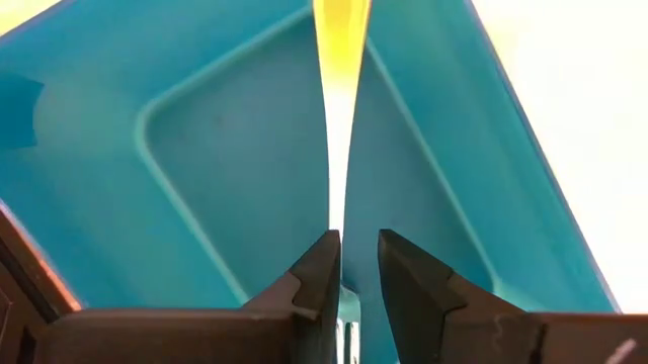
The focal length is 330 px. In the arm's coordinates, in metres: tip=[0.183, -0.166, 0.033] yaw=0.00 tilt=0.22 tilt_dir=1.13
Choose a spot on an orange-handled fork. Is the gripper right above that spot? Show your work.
Orange-handled fork: pixel (339, 91)
Where the gripper would land: (340, 213)
Error right in the image ≈ -0.006 m
Error up in the image ≈ 0.049 m
Image right, in the arm's axes = (cos(yaw), sin(yaw)) = (cos(0.00), sin(0.00)) = (1.000, 0.000)
Image up, in the arm's axes = (-sin(yaw), cos(yaw)) = (0.000, 1.000)
Move = error right × image right + error up × image up = -0.006 × (1.000, 0.000) + 0.049 × (0.000, 1.000) = (-0.006, 0.049) m
New position = tip + move = (0.183, -0.166) + (-0.006, 0.049) = (0.177, -0.117) m
Length of the move = √((-0.006)² + 0.049²) = 0.049 m
Lined up (within 0.02 m)? 0.049 ≥ 0.02, so no
